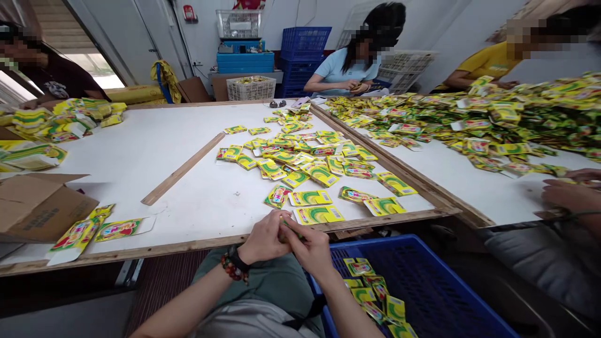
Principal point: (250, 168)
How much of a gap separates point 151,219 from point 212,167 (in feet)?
0.917

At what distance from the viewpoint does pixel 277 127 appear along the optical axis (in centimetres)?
79.5

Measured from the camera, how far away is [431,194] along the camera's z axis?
45.5 cm

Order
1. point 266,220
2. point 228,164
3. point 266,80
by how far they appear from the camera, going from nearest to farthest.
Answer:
1. point 266,220
2. point 228,164
3. point 266,80

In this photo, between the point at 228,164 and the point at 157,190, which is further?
the point at 228,164

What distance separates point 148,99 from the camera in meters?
1.753

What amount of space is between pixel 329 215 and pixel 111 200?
647mm

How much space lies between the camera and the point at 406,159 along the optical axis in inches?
32.14

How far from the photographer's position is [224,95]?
215.9 cm

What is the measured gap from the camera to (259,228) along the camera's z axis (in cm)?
31.1

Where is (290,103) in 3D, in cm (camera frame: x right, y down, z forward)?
(29.2, -63.6, 107.3)

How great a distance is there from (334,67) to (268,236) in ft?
4.760

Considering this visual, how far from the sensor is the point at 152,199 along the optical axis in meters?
0.439

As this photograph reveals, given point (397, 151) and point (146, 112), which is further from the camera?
point (146, 112)

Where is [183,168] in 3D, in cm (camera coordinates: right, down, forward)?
(-24.9, -0.1, 54.7)

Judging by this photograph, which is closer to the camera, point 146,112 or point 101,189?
point 101,189

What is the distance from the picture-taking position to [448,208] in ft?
1.363

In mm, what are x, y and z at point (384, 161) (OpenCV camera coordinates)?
(531, -41, 582)

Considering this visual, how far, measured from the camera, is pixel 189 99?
2012mm

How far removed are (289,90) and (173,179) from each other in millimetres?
2587

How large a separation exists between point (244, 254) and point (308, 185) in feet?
1.059

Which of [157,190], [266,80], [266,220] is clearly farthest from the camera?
[266,80]

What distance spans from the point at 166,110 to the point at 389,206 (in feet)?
4.443
